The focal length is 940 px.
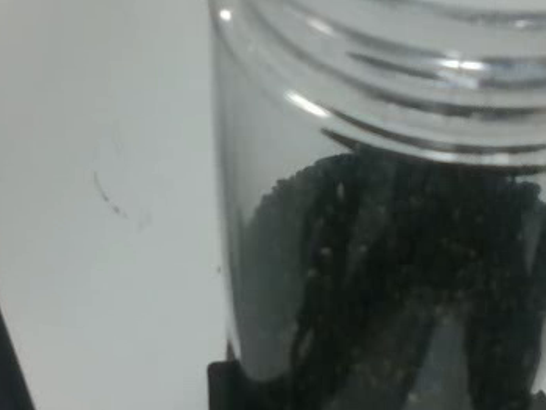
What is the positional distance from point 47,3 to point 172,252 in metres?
0.204

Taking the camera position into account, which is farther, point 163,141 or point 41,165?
point 41,165

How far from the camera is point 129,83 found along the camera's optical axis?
505mm

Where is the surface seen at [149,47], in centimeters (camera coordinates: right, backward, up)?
(-6.5, -50.1, 8.3)

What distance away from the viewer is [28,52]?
1.885 feet

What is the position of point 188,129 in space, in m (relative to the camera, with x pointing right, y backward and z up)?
(-0.042, -0.468, 0.038)

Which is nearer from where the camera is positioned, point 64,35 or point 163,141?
point 163,141

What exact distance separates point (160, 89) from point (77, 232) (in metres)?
0.091

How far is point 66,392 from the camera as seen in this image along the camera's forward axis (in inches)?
19.17

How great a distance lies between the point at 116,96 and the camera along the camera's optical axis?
510 mm

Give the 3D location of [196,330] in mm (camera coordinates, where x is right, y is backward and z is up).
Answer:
(-35, -435, -59)

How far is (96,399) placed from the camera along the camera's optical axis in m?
0.470

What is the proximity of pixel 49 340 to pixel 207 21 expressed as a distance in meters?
0.190

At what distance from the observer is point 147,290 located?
46.3cm

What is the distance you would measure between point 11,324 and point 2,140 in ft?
0.389

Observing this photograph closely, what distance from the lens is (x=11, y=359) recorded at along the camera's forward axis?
0.766 metres

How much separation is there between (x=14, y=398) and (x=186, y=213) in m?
0.350

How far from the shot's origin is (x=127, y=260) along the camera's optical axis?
0.477m

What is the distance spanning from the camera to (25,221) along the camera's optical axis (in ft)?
1.778

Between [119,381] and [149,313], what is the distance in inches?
1.48
